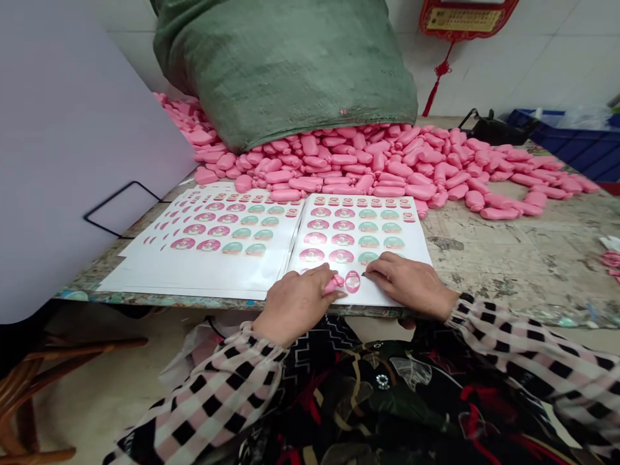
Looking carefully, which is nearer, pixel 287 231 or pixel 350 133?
pixel 287 231

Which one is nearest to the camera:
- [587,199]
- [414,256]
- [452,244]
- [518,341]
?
[518,341]

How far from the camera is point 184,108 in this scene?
89.4 cm

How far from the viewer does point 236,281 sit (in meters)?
0.384

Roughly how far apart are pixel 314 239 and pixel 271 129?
40.1 centimetres

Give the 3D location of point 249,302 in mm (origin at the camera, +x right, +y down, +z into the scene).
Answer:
(-98, 155, 357)

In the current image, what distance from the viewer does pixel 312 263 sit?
361mm

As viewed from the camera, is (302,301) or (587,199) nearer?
(302,301)

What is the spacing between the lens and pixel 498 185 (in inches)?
19.90

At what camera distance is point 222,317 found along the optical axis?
0.545m

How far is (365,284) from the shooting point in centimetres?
32.4

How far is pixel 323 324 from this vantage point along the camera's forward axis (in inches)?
15.33

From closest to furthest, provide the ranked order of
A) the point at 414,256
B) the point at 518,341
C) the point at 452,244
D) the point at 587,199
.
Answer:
1. the point at 518,341
2. the point at 414,256
3. the point at 452,244
4. the point at 587,199

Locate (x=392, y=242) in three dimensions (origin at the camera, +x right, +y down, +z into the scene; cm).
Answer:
(16.0, 2.7, 37.5)

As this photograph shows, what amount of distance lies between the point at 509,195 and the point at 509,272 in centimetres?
31.1

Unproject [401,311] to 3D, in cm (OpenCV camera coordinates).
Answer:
(15.0, 17.1, 31.3)

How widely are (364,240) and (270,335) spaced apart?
0.823ft

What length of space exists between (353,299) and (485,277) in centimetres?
25.5

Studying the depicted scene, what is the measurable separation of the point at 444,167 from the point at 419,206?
198mm

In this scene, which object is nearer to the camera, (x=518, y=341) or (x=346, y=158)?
(x=518, y=341)

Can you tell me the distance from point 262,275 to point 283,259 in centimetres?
5.2

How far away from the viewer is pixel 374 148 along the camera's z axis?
0.551 m

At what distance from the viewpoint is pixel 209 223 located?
19.33 inches
